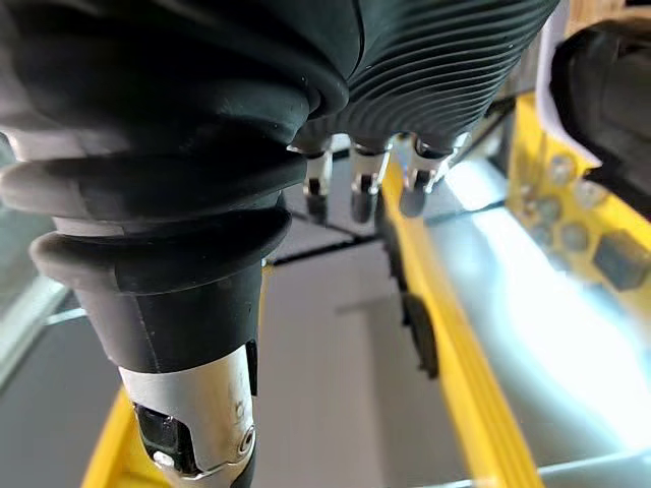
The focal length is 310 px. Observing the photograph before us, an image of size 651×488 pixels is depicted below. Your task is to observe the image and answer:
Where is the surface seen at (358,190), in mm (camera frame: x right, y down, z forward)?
(25, -41, 185)

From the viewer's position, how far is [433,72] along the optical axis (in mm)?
86

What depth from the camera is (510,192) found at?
110.3cm

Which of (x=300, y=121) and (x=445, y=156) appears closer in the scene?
(x=300, y=121)

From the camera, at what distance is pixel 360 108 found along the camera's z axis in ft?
0.33

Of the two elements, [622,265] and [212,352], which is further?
[622,265]

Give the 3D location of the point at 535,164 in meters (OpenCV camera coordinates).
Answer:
(0.669, -0.290, 0.941)

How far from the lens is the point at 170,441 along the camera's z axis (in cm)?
7.8

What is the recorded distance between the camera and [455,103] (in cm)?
9.9

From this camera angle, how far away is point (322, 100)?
0.226 ft

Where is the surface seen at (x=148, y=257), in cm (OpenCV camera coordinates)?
(-3.0, 0.0, 5.4)

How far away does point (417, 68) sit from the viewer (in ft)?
0.28

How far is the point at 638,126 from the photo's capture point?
0.30m

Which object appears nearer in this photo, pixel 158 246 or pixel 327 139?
pixel 158 246

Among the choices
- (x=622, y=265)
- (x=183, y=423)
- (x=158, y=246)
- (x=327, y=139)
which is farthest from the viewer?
(x=622, y=265)

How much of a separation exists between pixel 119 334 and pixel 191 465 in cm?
4.3

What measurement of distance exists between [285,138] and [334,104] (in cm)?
1.6

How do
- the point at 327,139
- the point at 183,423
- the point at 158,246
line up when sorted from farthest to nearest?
1. the point at 327,139
2. the point at 183,423
3. the point at 158,246

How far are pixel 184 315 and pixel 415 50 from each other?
8.4 cm

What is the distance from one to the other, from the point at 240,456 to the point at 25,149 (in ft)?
0.28

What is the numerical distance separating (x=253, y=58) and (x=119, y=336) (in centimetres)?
6.0

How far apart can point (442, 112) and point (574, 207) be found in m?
1.00

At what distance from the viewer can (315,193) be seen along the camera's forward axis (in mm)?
172
